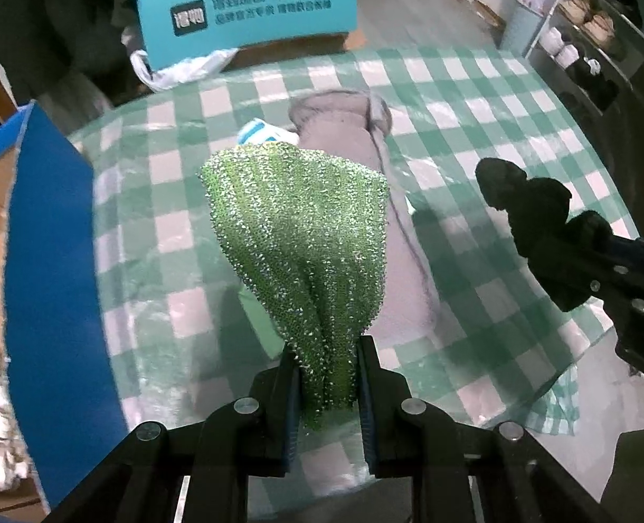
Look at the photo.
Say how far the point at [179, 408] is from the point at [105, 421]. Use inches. Somewhere around 2.2 in.
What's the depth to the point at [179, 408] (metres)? It's 0.196 m away.
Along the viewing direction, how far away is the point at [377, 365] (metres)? It's 0.098 m away.
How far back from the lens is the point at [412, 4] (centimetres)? Around 109.7 cm.
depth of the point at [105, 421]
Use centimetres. It's roughly 16.1 cm from the lens.
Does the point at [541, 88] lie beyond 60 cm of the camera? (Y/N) N
